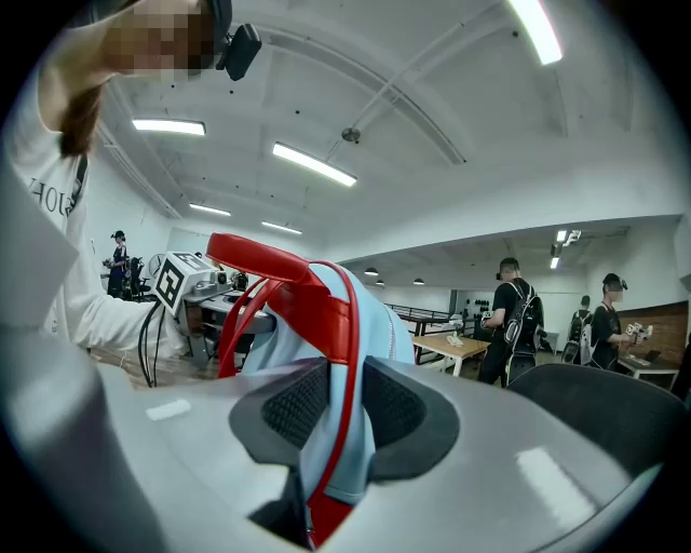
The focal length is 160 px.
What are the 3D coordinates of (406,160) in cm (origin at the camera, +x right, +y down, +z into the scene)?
(103.4, -199.7, 233.7)

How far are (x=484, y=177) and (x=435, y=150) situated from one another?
858 mm

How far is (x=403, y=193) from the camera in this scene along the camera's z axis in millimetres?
2910

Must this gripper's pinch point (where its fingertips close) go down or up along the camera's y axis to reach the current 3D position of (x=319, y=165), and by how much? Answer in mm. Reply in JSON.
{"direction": "up", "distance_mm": 1524}

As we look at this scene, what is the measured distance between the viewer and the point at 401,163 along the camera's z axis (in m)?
2.440

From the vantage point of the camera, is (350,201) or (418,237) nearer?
(418,237)

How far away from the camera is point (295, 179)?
3.461m

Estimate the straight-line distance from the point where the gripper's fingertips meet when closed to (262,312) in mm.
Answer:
140

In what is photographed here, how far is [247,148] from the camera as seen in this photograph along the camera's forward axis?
246.3 cm

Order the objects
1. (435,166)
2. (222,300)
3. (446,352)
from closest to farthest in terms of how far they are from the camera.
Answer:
(222,300) < (446,352) < (435,166)

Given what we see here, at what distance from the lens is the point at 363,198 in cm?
380.8

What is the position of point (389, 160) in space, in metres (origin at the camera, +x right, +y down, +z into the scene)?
(0.757, -2.042, 2.437)

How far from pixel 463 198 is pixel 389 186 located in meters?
1.707

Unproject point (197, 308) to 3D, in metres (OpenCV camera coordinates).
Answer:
(-0.216, 0.045, 0.187)

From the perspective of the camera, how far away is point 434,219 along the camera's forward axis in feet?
7.429

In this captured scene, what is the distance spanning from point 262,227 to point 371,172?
4.155 m

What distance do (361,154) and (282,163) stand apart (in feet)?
5.607

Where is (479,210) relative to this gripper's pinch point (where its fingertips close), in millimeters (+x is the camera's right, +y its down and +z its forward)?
(1729, -920, 1553)

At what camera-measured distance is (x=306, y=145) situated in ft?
7.789

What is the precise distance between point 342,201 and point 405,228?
212.3 centimetres

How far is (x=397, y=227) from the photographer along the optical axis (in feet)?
9.681

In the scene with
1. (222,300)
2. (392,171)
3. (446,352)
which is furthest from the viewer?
(392,171)

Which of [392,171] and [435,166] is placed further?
[392,171]

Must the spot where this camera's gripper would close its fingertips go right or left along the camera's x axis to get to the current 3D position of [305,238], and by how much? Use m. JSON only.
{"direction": "left", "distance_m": 1.519}

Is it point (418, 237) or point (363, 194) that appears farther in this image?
point (363, 194)

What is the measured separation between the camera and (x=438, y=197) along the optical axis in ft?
7.291

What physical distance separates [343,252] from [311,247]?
1903 mm
